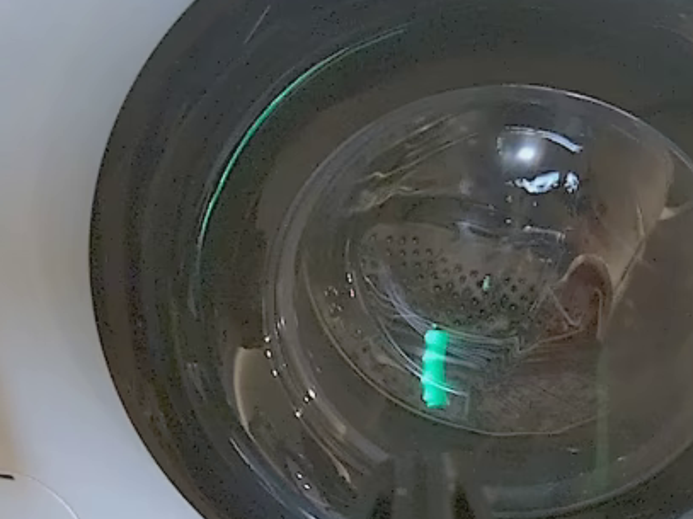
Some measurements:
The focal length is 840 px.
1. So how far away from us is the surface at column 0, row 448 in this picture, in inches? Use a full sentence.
The distance between the lens and the surface at column 0, row 448 is 25.8 in.
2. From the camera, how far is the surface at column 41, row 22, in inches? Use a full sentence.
Relative to the camera, the surface at column 41, row 22 sits at a depth of 19.5 in.
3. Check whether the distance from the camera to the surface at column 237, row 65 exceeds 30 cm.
Yes
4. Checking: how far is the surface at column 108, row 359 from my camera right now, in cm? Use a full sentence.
The depth of the surface at column 108, row 359 is 53.8 cm.
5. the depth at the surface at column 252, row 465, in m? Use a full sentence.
Relative to the camera, the surface at column 252, row 465 sits at a depth of 0.558 m.
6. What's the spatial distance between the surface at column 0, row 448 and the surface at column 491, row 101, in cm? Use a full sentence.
The distance from the surface at column 0, row 448 to the surface at column 491, row 101 is 45.4 cm.
